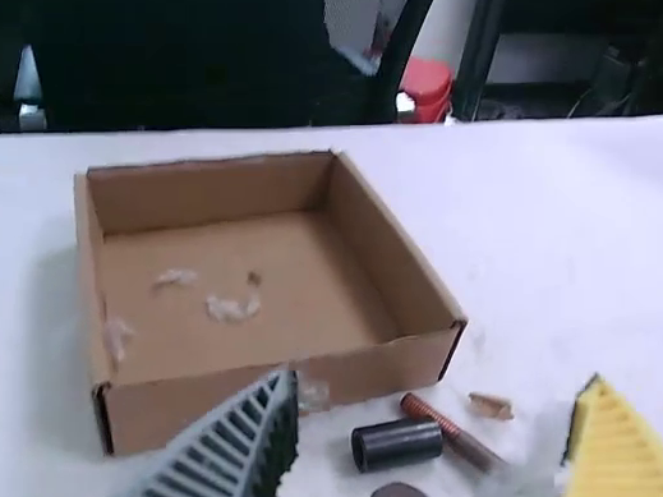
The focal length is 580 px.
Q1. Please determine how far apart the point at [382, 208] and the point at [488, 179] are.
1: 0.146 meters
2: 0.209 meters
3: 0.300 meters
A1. 1: 0.146 meters

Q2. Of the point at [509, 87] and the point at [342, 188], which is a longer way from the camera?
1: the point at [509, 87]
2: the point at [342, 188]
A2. 1: the point at [509, 87]

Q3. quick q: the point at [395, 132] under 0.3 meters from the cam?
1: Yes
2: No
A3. 2: No

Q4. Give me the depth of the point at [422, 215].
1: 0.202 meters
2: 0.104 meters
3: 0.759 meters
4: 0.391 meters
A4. 4: 0.391 meters

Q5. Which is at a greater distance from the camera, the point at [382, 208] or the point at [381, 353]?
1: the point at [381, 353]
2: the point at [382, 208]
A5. 2: the point at [382, 208]

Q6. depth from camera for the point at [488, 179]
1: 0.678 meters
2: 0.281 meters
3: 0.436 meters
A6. 3: 0.436 meters

